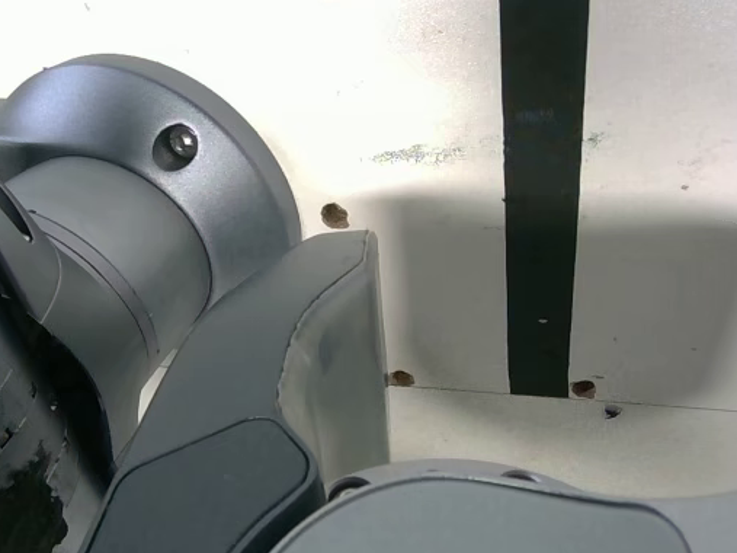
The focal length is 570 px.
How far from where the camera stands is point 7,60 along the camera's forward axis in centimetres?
17.6

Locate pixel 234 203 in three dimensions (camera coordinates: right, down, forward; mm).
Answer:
(-40, -22, 169)

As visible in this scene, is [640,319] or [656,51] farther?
[640,319]

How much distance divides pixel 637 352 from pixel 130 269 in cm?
15.3

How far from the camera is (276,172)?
0.172m

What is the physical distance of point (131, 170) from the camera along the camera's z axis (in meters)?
0.162

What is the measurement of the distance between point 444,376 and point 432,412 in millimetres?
21

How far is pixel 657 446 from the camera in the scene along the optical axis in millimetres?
201

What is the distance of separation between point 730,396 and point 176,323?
176mm

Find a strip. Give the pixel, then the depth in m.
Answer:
(542, 156), 0.152 m

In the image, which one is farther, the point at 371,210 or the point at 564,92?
the point at 371,210

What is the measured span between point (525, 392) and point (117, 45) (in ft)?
0.564

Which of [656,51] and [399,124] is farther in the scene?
[399,124]

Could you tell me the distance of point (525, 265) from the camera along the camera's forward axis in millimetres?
172

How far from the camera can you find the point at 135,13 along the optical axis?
0.157m

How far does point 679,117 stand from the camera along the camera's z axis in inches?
5.44

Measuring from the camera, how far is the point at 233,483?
0.219 feet

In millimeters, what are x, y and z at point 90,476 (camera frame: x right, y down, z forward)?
(-65, 47, 131)
